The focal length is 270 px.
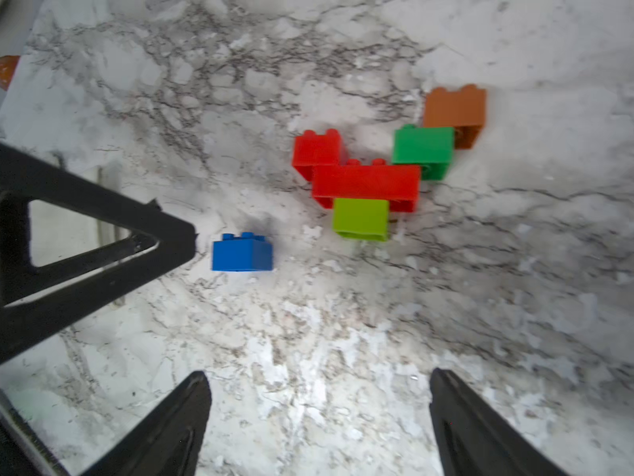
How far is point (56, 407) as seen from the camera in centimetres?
25.1

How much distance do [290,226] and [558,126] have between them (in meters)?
0.178

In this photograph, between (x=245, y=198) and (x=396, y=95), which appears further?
(x=245, y=198)

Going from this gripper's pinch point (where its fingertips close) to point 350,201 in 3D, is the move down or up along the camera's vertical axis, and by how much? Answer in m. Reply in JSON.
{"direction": "up", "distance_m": 0.070}

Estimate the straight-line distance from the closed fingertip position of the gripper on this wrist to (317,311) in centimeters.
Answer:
9.3

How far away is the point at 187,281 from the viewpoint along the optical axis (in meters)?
0.225

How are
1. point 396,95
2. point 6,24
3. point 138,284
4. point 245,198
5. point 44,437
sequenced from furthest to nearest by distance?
point 6,24, point 44,437, point 245,198, point 396,95, point 138,284

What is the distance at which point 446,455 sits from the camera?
88 millimetres

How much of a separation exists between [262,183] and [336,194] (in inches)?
3.05

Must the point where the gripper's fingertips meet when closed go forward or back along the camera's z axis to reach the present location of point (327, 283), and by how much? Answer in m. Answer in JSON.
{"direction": "forward", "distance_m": 0.094}

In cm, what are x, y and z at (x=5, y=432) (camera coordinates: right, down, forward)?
(-31.1, 18.0, 26.2)

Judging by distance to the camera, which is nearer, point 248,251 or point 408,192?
point 408,192

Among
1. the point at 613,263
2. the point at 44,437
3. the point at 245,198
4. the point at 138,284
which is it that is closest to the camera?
the point at 138,284

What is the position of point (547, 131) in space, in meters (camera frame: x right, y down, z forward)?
(0.138, -0.059, 0.162)

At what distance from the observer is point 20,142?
0.322 meters

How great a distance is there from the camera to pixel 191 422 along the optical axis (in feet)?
0.279

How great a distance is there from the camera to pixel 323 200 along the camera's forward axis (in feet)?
0.576

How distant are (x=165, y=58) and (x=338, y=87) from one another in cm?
19.2

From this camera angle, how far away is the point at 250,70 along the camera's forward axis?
0.232m

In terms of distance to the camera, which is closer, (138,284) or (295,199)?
(138,284)

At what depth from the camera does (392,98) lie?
0.192 meters

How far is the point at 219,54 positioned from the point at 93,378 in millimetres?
301

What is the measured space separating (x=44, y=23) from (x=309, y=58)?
0.391m

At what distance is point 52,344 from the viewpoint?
0.263m

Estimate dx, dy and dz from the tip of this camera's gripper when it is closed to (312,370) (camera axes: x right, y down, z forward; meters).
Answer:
(-0.002, 0.035, 0.089)

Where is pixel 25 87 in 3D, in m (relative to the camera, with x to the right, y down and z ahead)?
(-0.374, -0.179, 0.334)

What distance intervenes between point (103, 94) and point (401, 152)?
12.97 inches
